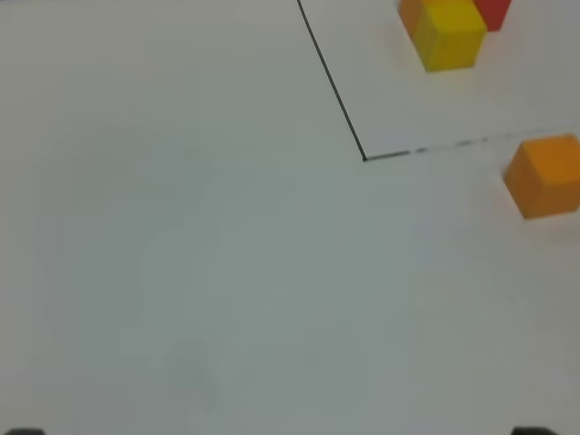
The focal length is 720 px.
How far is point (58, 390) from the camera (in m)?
0.420
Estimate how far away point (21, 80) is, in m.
0.562
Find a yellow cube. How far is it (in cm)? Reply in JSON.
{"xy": [451, 31], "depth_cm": 55.9}
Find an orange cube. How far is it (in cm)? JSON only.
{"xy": [550, 176], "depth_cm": 47.5}
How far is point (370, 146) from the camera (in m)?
0.538
